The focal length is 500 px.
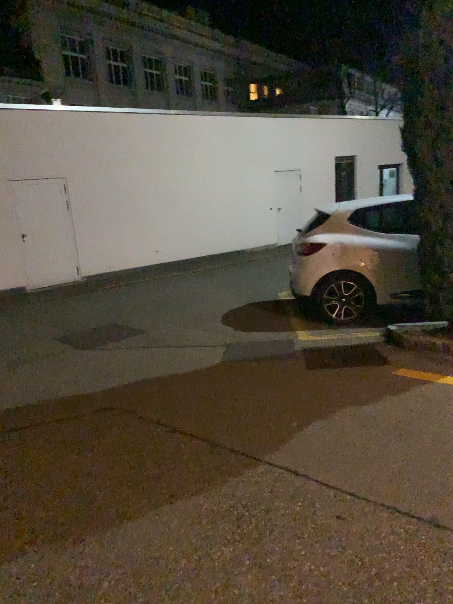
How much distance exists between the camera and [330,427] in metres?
3.14

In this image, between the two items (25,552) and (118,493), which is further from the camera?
(118,493)

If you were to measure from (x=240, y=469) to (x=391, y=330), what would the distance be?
8.14 feet

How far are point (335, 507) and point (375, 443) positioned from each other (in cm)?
65

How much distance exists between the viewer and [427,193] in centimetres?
409

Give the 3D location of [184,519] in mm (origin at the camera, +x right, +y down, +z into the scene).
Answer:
(-196, 1059, 2379)

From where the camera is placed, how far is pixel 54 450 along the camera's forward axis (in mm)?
3182

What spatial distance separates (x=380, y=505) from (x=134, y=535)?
3.74 feet

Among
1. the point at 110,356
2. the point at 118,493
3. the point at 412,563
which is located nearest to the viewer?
the point at 412,563

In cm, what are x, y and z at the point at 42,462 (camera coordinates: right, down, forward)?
(-111, 101, 304)

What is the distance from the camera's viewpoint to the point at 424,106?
4039mm

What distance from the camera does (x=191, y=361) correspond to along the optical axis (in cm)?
462

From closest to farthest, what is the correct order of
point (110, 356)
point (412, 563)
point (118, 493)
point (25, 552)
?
point (412, 563) → point (25, 552) → point (118, 493) → point (110, 356)

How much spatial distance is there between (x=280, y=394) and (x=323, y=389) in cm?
32

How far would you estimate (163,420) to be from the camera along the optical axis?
349 cm

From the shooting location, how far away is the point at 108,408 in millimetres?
3783

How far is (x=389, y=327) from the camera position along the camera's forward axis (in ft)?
15.5

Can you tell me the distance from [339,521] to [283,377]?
1851 mm

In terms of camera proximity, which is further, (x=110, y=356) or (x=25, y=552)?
(x=110, y=356)

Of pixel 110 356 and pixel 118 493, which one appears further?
pixel 110 356

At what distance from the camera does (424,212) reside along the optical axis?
4148mm

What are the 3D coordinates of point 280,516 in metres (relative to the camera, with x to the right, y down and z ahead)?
(0.26, 1.02, 2.32)

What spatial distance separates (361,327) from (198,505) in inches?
114
